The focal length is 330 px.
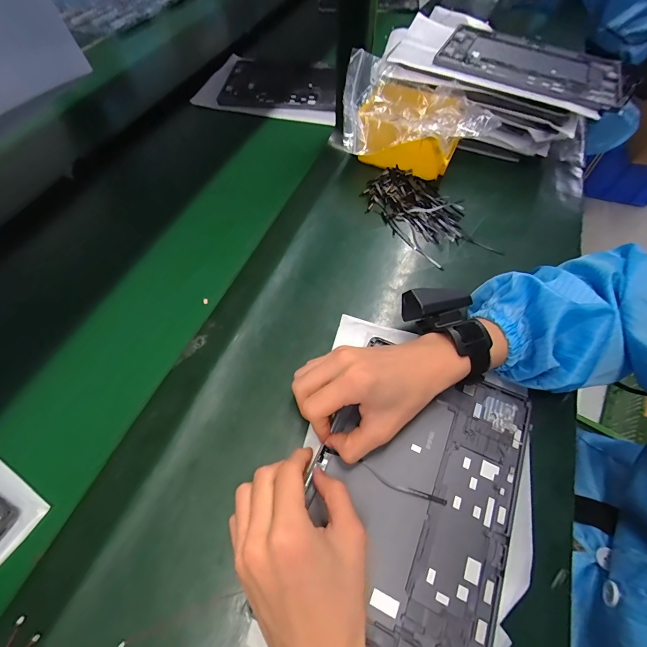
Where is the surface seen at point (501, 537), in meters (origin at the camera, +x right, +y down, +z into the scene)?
(0.144, 0.173, 0.267)

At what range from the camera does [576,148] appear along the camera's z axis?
0.531 metres

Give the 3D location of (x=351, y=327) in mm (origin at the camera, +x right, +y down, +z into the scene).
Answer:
(32, 4, 369)

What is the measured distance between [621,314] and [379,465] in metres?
0.260

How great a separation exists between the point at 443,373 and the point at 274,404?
6.32 inches

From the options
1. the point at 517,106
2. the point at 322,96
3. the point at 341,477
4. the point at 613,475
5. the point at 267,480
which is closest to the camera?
the point at 267,480

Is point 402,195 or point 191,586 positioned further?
point 402,195

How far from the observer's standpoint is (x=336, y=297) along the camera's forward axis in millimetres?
393

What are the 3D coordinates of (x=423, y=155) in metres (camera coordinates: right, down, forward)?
(0.137, -0.230, 0.454)

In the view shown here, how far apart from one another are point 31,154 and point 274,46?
2.319 ft

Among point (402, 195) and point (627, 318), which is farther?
point (402, 195)

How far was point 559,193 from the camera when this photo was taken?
51.2 cm

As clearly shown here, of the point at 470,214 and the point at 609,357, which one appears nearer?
the point at 609,357

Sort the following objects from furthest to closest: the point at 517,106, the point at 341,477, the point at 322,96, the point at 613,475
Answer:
the point at 322,96 > the point at 517,106 > the point at 613,475 > the point at 341,477

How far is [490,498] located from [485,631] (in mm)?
89

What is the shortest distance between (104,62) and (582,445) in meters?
1.673

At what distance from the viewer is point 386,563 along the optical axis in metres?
0.263

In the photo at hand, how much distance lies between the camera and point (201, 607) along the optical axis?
0.804 feet

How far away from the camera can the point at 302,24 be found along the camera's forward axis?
883 millimetres

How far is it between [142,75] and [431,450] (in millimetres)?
1625

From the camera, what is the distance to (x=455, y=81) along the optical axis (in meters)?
0.454

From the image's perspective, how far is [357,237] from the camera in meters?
0.437

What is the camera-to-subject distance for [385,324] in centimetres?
37.2
